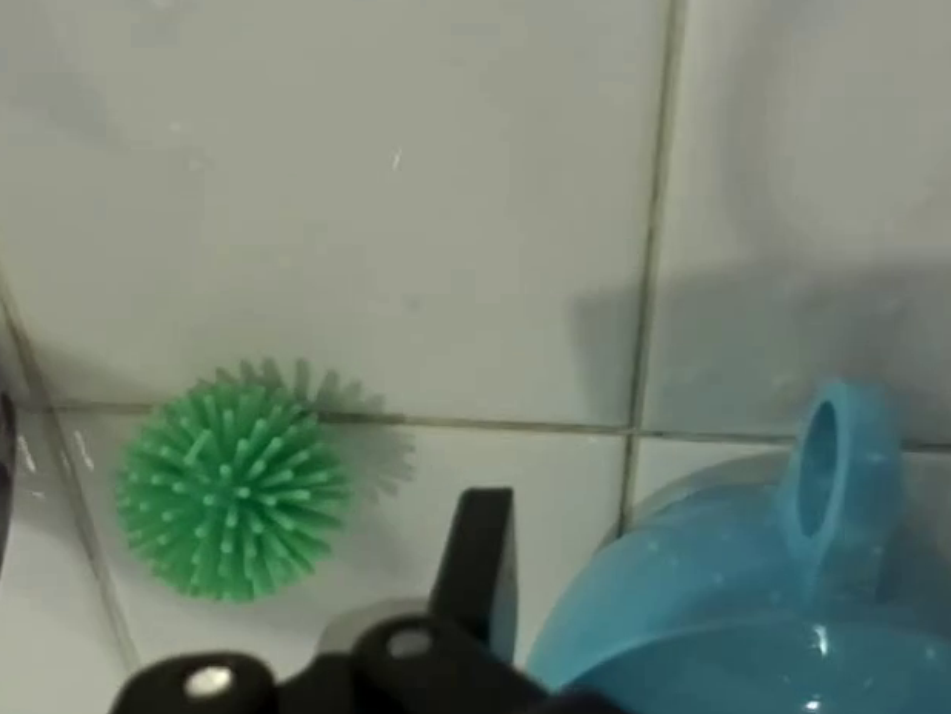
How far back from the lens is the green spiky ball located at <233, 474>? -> It's about 18.5 cm away.
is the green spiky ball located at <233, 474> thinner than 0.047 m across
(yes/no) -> Yes
